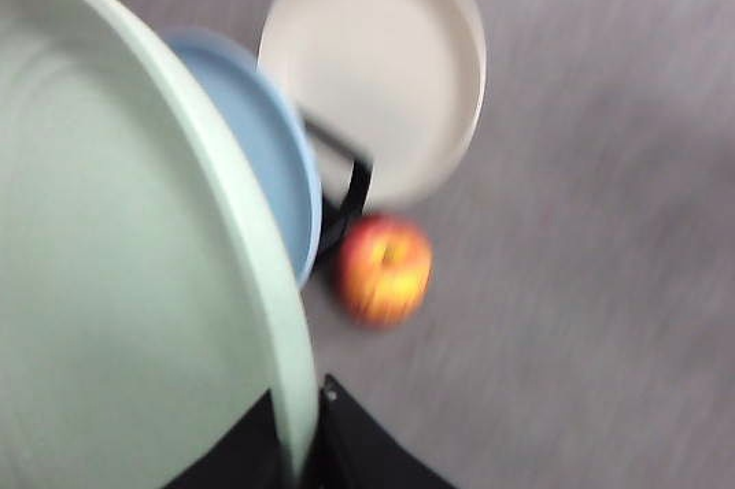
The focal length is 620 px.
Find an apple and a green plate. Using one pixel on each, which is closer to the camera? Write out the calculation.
Apple: at (386, 255), depth ~ 42.9 cm
Green plate: at (109, 307), depth ~ 17.4 cm
Depths: 17.4 < 42.9
Closer: green plate
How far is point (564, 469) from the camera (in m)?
0.413
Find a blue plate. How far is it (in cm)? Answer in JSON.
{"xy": [266, 126], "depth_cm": 38.2}
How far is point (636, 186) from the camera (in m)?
0.545
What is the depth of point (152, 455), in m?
0.173
